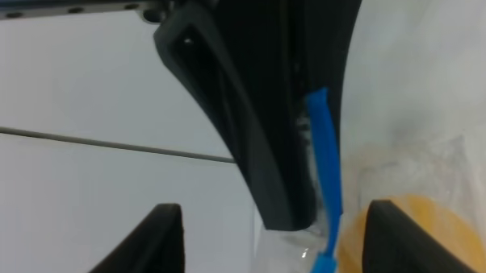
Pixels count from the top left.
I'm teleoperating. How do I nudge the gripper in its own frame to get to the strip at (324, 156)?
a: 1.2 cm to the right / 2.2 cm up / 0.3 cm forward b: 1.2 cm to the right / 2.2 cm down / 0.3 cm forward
a
